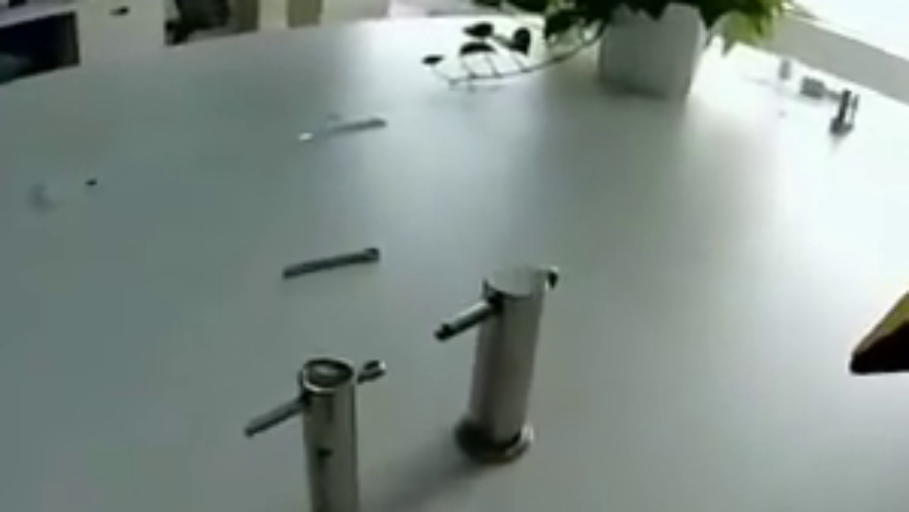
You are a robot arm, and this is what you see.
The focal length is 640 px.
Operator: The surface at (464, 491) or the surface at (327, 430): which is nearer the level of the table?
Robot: The surface at (464, 491).
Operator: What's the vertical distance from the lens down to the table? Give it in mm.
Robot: 158mm.
